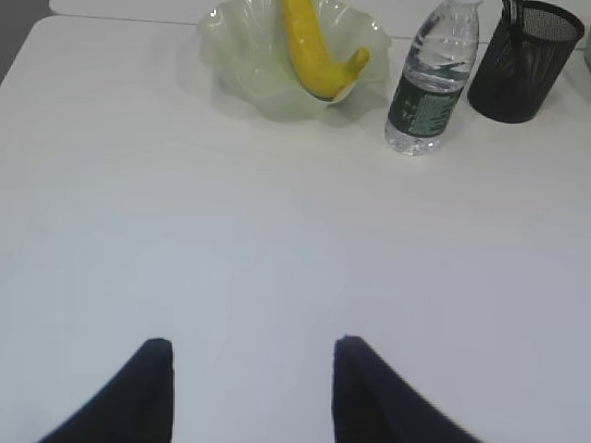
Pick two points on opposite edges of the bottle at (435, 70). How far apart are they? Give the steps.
Actual size ≈ 5.9 cm
Edge pixels: (406, 60), (467, 81)
Apparent size = √((467 - 406)² + (81 - 60)²) = 65 px
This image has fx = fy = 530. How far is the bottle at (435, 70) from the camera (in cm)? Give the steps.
Distance from the camera = focal length × actual size / apparent size = 530 × 5.9 / 65 = 48.1 cm
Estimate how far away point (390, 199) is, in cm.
52.1
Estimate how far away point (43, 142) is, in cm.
54.4
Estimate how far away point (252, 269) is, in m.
0.458
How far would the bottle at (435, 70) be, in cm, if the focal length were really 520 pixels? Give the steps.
Distance from the camera = focal length × actual size / apparent size = 520 × 5.9 / 65 = 47.2 cm
